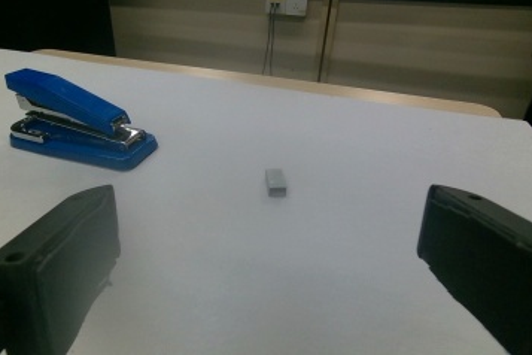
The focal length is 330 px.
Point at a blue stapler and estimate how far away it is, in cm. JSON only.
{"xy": [75, 127], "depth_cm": 27.4}
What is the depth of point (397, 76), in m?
1.37
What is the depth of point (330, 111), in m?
0.35
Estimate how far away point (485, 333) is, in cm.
15.1
